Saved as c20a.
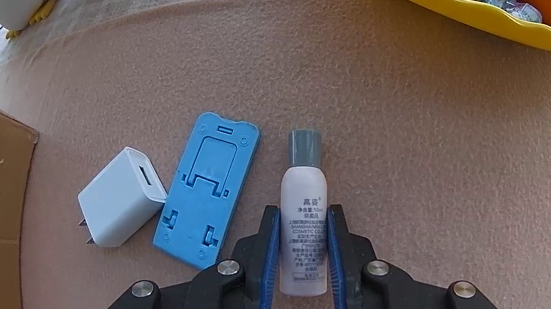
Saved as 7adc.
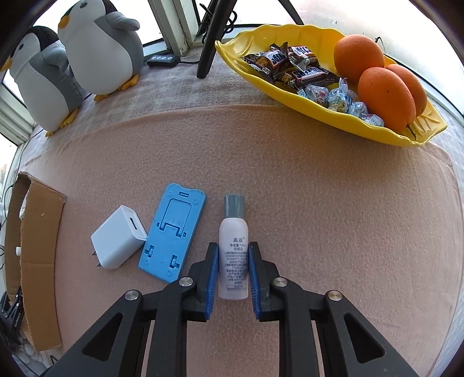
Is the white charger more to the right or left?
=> left
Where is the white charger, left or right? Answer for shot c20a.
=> left
